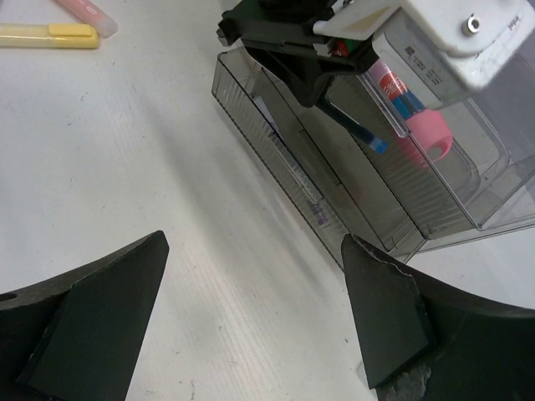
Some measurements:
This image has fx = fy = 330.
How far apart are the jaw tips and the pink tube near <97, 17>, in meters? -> My estimate: 0.365 m.
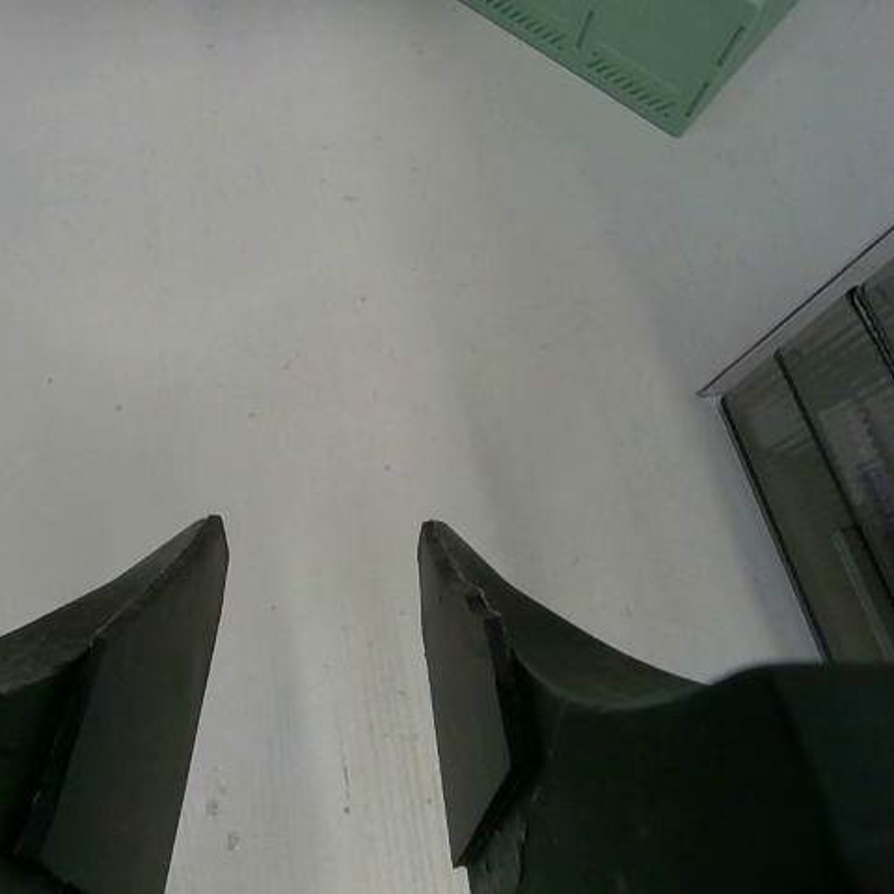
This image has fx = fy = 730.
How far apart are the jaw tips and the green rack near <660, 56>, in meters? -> My estimate: 0.409 m.
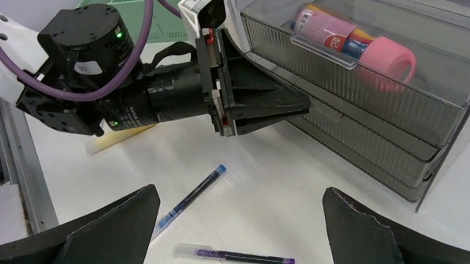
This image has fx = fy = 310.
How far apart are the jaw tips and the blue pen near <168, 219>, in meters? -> My estimate: 0.268 m.
